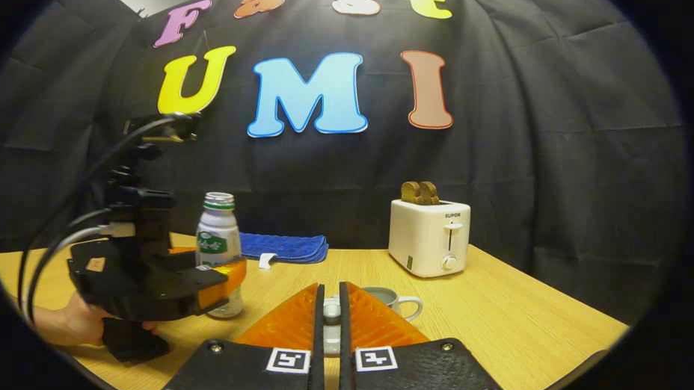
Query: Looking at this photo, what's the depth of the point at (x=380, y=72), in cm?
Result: 67.2 cm
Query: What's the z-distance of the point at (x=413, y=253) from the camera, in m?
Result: 0.456 m
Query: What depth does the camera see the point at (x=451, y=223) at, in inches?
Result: 16.8 in
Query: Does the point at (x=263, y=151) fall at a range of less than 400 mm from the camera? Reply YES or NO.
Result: NO
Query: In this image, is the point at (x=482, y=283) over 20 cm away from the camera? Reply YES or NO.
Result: YES
